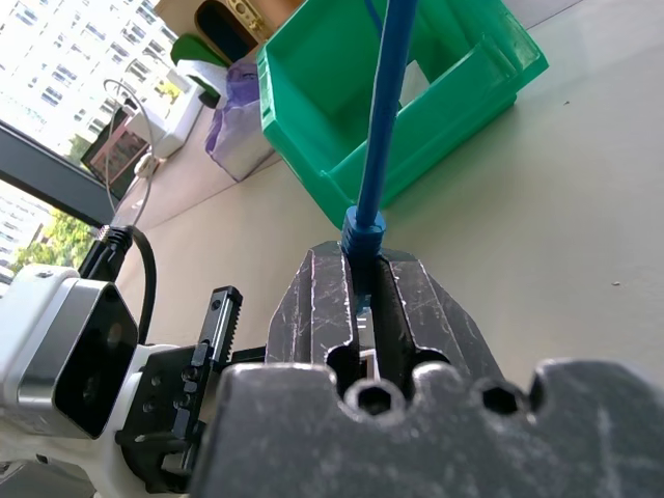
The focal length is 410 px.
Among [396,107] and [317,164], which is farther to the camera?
[317,164]

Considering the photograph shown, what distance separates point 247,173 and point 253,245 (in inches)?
3.55

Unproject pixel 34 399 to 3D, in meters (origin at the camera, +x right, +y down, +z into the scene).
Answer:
(-0.075, 0.039, 0.106)

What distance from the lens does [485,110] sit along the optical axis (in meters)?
0.194

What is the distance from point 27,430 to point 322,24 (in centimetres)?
27.0

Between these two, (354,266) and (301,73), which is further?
(301,73)

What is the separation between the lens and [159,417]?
140 millimetres

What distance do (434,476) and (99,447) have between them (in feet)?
0.459

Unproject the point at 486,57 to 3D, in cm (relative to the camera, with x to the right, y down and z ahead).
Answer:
(7.3, -8.7, 18.3)

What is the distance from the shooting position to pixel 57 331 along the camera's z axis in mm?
118

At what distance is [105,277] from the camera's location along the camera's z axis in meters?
0.158

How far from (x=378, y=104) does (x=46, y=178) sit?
1.010 metres

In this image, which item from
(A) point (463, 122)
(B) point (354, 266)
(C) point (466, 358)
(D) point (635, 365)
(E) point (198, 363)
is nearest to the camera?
(C) point (466, 358)

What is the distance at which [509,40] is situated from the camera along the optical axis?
18.1 cm

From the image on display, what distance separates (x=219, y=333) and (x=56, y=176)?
0.914m

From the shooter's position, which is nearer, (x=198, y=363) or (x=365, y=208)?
(x=365, y=208)

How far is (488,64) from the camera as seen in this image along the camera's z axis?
185 millimetres

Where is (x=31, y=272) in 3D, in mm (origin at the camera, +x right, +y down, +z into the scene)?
(-94, 7, 131)

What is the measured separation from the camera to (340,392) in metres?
0.065

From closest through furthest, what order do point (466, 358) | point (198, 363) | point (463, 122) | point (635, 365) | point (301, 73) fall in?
1. point (466, 358)
2. point (635, 365)
3. point (198, 363)
4. point (463, 122)
5. point (301, 73)

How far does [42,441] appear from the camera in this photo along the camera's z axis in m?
0.132

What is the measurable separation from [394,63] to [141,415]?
136 millimetres

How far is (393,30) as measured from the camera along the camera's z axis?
0.066 m
